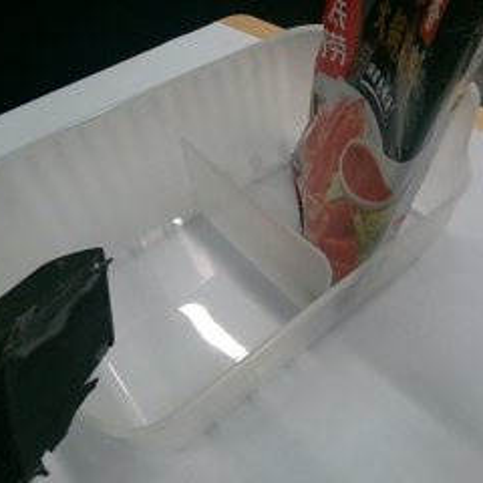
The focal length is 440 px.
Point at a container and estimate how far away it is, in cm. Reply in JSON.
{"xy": [157, 184], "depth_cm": 27.2}
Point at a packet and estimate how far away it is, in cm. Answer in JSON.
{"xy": [401, 53], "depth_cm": 16.8}
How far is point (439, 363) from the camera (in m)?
0.221
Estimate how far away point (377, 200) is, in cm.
17.1
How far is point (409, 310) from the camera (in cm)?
24.2
